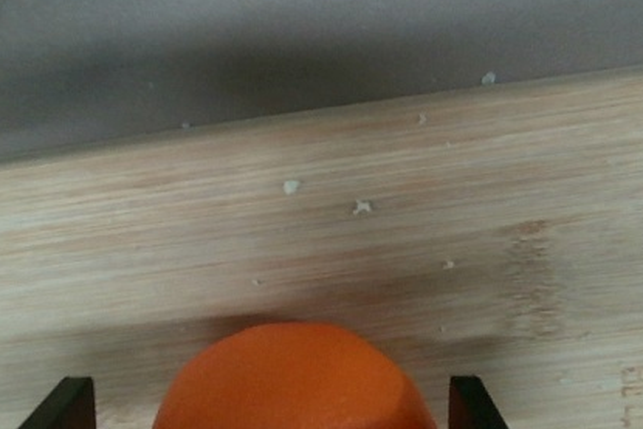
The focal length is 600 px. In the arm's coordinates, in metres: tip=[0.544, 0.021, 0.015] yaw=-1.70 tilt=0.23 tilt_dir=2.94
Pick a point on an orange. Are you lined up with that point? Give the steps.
Orange: at (292, 426)
Spot straight below the gripper: (279, 343)
Error right in the image: about 0.007 m
Error up in the image: about 0.019 m (measured in the arm's xy plane; from this camera angle, the point appears below the landing spot)
Image right, in the arm's axes = (cos(yaw), sin(yaw)) = (cos(-1.70), sin(-1.70)) = (-0.129, -0.992)
Image up, in the arm's axes = (-sin(yaw), cos(yaw)) = (0.992, -0.129)
Move = error right * image right + error up * image up = 0.007 * (-0.129, -0.992) + 0.019 * (0.992, -0.129) = (0.018, -0.009) m
Target = tip + move = (0.544, 0.021) + (0.018, -0.009) = (0.562, 0.012) m
Distance to move = sqrt(0.018^2 + (-0.009)^2) = 0.02012 m
Lined up (within 0.02 m)? 0.02012 >= 0.02, so no
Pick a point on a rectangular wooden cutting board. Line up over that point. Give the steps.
Rectangular wooden cutting board: at (529, 237)
Spot straight below the gripper: (279, 343)
Error right in the image: about 0.068 m
Error up in the image: about 0.040 m
Image right, in the arm's axes = (cos(yaw), sin(yaw)) = (cos(-1.70), sin(-1.70)) = (-0.129, -0.992)
Image up, in the arm's axes = (-sin(yaw), cos(yaw)) = (0.992, -0.129)
Move = error right * image right + error up * image up = 0.068 * (-0.129, -0.992) + 0.040 * (0.992, -0.129) = (0.031, -0.073) m
Target = tip + move = (0.544, 0.021) + (0.031, -0.073) = (0.575, -0.052) m
Distance to move = sqrt(0.031^2 + (-0.073)^2) = 0.079 m
Lined up before moving (within 0.02 m)? 0.079 >= 0.02, so no
